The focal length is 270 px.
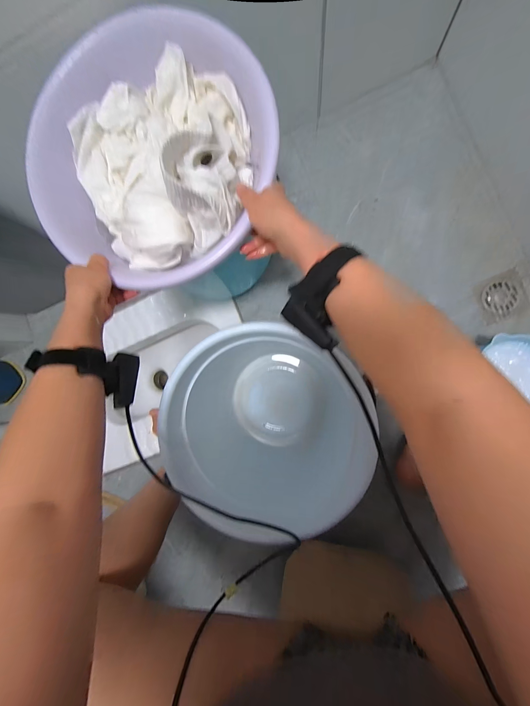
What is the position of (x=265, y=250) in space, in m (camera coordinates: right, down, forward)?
(0.001, -0.143, 0.371)

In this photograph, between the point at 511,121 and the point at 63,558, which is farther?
the point at 511,121

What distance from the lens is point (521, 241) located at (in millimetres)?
568

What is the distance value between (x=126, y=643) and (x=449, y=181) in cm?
98.8

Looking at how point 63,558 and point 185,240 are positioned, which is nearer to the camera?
point 63,558

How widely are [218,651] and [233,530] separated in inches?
5.41

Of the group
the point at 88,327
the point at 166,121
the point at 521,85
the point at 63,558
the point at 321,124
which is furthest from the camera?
the point at 321,124

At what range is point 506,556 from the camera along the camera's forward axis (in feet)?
0.453

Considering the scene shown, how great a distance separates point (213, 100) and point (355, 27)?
1.856 ft

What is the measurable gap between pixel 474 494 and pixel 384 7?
3.162 feet

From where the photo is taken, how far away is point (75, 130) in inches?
15.73

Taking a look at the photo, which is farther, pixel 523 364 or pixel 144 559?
pixel 523 364

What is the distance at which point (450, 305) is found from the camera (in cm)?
59.3

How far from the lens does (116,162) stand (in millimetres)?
409

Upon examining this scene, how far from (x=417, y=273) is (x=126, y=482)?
3.039 feet

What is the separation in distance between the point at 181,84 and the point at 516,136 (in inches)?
24.57

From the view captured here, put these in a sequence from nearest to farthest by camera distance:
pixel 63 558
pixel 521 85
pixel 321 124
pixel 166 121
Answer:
1. pixel 63 558
2. pixel 166 121
3. pixel 521 85
4. pixel 321 124

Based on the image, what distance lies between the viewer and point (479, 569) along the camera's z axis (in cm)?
14.5

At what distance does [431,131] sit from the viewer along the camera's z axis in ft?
2.049

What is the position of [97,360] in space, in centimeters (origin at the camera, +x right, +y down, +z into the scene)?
(-19.1, 0.8, 30.2)

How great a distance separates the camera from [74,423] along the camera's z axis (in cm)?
25.0

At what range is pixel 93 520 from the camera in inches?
8.99

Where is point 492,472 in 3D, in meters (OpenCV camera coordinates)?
(0.132, 0.069, 0.153)
